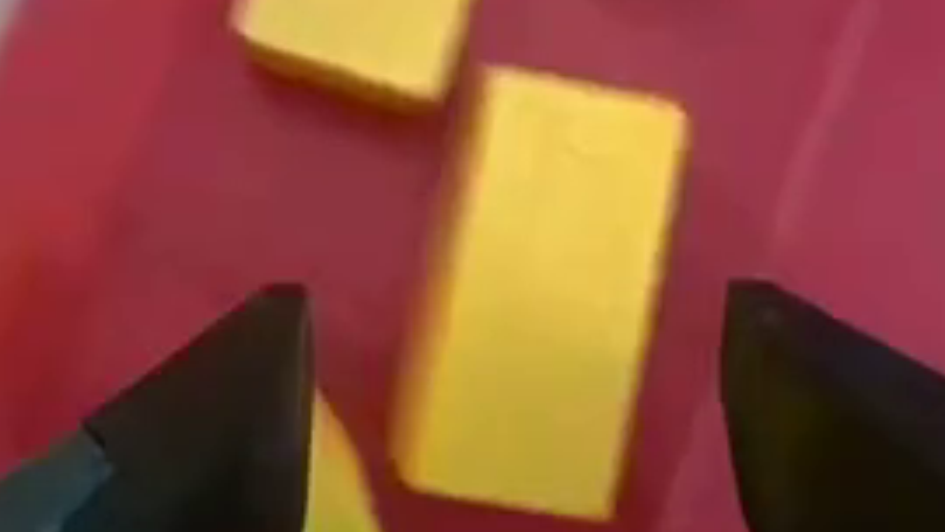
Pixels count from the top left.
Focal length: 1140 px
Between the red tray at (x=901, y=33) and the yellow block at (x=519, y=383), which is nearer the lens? The yellow block.
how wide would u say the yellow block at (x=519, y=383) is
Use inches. 1.2 inches.
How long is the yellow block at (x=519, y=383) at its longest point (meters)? 0.058 meters.
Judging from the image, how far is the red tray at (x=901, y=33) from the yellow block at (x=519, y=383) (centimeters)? 9.6 centimeters.
